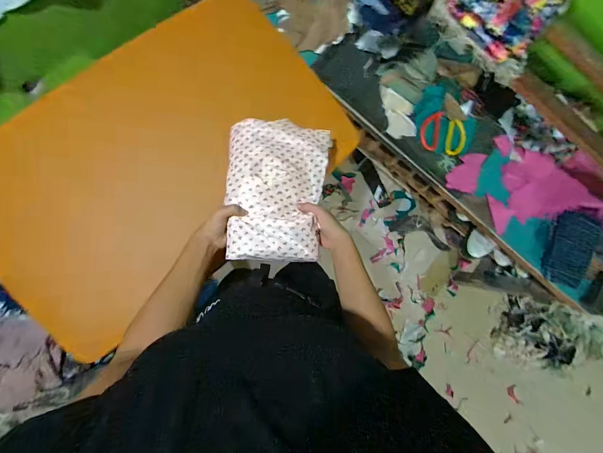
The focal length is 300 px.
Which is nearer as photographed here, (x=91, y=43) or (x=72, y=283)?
(x=72, y=283)

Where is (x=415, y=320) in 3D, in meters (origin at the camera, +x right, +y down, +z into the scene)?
(0.551, 0.453, 1.437)

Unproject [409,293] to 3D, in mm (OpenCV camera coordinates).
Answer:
(523, 323, 1437)

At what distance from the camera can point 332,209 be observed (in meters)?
1.428

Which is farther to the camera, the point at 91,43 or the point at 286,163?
the point at 91,43

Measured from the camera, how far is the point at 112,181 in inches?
24.59

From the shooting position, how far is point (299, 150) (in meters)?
0.571

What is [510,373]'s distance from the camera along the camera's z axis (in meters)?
1.513

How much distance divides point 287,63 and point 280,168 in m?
0.362

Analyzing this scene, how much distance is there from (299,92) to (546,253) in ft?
2.779

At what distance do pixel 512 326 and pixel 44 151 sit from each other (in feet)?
6.382

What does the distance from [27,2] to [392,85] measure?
0.925 meters

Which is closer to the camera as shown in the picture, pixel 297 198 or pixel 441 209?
pixel 297 198

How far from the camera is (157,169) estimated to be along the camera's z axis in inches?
27.28

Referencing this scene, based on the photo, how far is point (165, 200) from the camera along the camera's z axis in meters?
0.716

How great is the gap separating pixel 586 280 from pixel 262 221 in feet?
3.259

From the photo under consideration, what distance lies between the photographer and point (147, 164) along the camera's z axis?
26.61 inches

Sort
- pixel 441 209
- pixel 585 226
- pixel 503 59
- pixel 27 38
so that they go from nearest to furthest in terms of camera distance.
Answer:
pixel 503 59 → pixel 27 38 → pixel 585 226 → pixel 441 209

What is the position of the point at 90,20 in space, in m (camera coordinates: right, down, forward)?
(-0.618, -0.603, 0.868)

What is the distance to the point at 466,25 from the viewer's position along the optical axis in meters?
0.552

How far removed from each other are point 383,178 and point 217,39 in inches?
39.25

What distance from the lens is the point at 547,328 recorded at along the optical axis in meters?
1.496

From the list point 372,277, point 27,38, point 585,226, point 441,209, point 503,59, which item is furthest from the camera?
point 372,277
